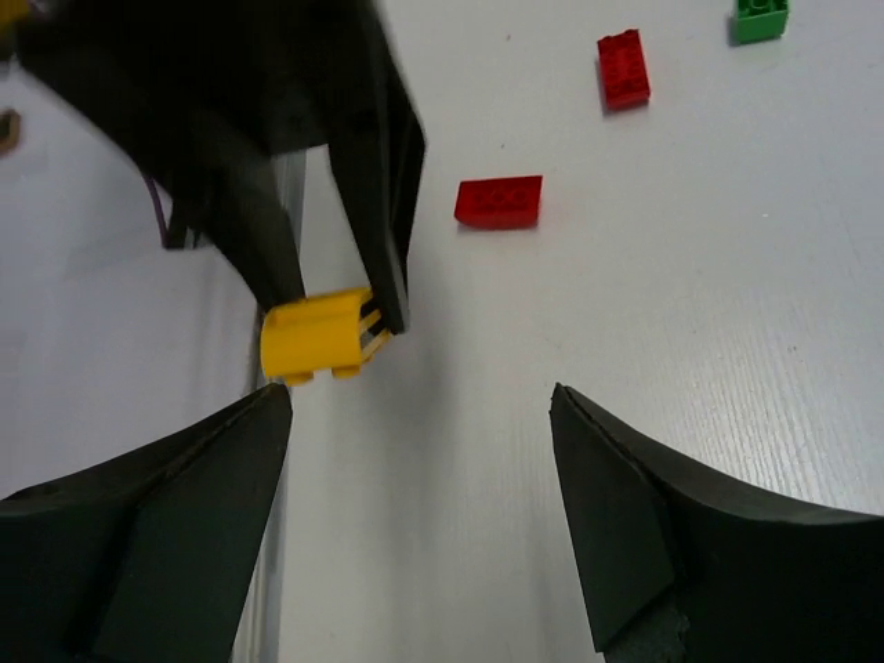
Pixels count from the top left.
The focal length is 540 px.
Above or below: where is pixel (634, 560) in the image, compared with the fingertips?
In the image, pixel (634, 560) is below the fingertips.

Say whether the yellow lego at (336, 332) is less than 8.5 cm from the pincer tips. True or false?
true

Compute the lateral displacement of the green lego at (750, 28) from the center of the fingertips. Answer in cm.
For the green lego at (750, 28): 22.2 cm right.

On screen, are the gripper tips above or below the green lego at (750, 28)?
In the shot, the gripper tips are below the green lego at (750, 28).

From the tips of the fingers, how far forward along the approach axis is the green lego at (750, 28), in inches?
13.0 in more.

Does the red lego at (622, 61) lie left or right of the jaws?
Hmm, right.

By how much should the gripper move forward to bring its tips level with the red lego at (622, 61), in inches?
13.1 in from the fingertips.

